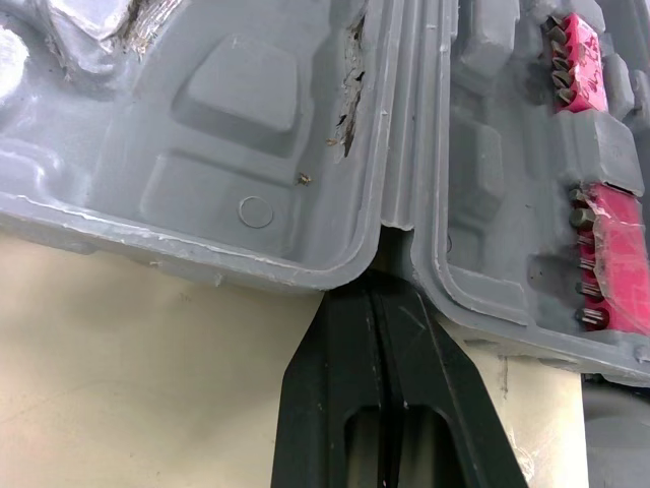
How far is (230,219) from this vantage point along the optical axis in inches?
3.53

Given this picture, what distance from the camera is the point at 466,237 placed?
0.358 feet

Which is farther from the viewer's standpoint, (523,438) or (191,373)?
(523,438)

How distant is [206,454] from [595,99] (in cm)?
15.9

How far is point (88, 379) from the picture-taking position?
7.7 centimetres

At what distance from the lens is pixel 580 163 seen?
12.6 centimetres

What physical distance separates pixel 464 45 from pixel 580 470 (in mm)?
131

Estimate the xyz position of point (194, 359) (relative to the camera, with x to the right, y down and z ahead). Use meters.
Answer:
(-0.029, 0.025, 0.085)

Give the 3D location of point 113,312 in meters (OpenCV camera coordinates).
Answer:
(-0.045, 0.015, 0.082)

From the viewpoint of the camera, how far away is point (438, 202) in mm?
84

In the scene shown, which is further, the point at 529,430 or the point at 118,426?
the point at 529,430

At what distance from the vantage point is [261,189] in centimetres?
9.4

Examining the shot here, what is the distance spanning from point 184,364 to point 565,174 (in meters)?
0.123

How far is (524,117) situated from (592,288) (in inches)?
2.33

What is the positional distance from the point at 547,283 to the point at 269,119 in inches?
3.48

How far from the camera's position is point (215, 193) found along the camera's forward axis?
9.0 centimetres

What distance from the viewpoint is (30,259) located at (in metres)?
0.079

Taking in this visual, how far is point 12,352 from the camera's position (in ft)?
0.244

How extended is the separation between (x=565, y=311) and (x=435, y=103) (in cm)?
6.8

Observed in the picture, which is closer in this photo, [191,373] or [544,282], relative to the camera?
[191,373]

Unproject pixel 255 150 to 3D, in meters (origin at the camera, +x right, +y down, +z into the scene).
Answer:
(-0.018, -0.021, 0.097)
